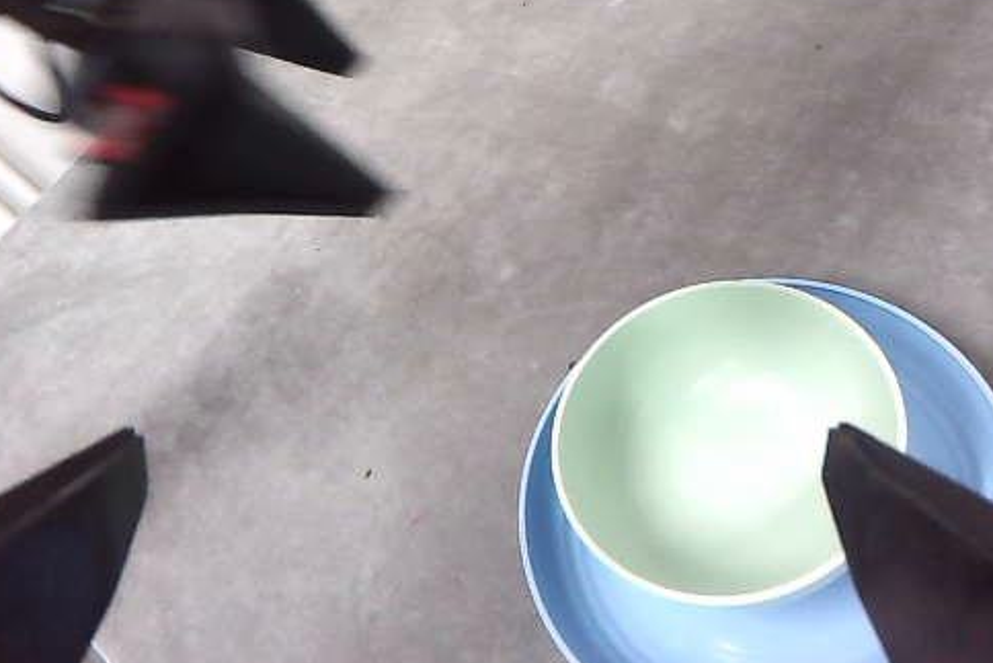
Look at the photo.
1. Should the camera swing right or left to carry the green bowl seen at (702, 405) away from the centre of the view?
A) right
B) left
B)
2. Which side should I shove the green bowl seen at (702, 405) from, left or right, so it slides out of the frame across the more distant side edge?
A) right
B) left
A)
